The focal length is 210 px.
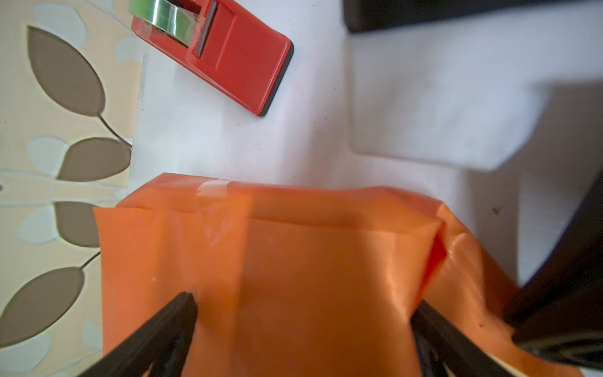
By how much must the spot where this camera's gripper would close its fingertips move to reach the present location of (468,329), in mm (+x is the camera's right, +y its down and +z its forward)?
(79, 11, 4)

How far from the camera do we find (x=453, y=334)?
69 mm

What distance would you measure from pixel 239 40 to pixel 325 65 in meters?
0.063

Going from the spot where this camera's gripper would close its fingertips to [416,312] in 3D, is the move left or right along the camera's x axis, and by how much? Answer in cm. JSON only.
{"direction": "right", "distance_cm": 4.7}

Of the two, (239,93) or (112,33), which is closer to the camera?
(239,93)

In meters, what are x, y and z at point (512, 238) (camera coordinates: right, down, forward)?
(0.097, 0.022, 0.096)

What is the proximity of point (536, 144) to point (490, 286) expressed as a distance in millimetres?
64

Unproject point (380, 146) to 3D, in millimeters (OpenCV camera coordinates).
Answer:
(50, -25, 132)

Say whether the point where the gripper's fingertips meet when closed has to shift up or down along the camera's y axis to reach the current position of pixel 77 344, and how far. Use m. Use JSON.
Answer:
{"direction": "down", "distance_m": 0.206}

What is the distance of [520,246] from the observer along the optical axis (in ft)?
0.311

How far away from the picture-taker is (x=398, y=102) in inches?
5.02

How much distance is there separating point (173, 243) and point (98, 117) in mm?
403

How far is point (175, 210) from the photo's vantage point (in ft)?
0.367

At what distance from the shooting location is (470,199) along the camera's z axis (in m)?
0.106

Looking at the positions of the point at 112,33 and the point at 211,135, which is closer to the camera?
the point at 211,135

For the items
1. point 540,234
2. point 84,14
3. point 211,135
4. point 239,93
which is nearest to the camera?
point 540,234

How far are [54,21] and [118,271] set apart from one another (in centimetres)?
41.7

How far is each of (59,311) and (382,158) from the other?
0.542 m

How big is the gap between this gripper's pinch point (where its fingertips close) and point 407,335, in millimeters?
43

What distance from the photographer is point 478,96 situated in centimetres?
10.6

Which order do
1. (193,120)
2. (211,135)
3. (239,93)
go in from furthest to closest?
(193,120) → (211,135) → (239,93)

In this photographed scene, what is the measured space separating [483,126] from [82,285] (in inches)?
22.54

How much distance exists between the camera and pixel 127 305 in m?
0.129

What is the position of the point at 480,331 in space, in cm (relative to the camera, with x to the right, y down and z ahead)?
(8.3, 6.1, 9.6)

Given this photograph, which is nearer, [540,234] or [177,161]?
[540,234]

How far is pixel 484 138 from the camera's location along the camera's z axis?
0.341 ft

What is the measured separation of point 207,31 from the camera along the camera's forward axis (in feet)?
0.431
